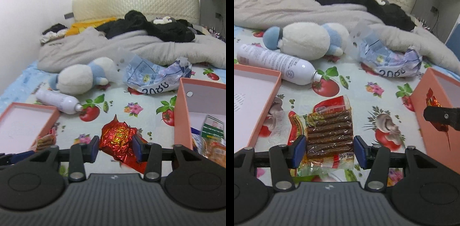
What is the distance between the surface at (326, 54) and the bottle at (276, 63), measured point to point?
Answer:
17.0 centimeters
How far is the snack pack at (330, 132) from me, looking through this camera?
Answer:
16.7 centimeters
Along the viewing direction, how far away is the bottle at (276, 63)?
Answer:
31.4 centimeters
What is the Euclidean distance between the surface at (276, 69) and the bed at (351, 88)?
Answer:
19.4 centimeters
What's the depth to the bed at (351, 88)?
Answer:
40.4 centimeters
